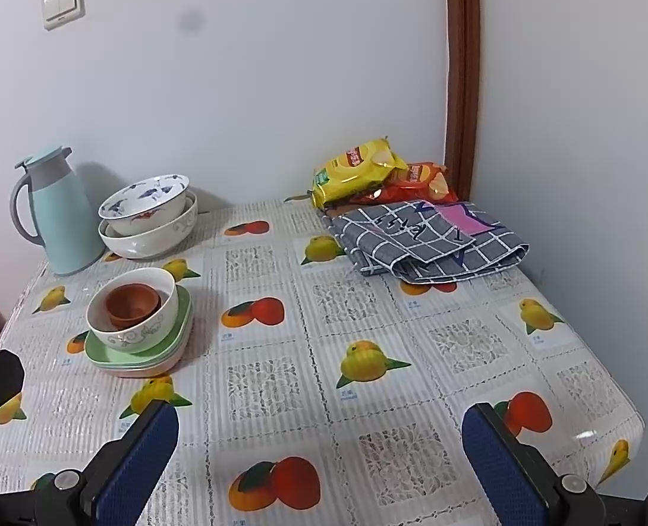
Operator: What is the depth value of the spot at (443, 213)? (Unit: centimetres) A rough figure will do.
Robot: 59 cm.
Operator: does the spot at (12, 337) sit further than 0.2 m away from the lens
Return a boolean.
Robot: True
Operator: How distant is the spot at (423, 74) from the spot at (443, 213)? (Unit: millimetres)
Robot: 362 mm.
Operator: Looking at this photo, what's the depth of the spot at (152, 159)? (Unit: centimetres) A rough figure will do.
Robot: 67 cm.
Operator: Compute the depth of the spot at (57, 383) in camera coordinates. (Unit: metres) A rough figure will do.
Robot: 0.37 m.
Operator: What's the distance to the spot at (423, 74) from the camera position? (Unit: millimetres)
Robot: 719 mm.
